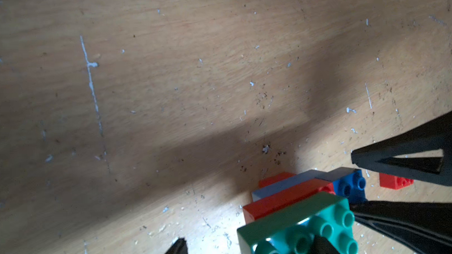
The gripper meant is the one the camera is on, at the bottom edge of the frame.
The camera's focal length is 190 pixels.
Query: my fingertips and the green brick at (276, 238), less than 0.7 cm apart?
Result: nope
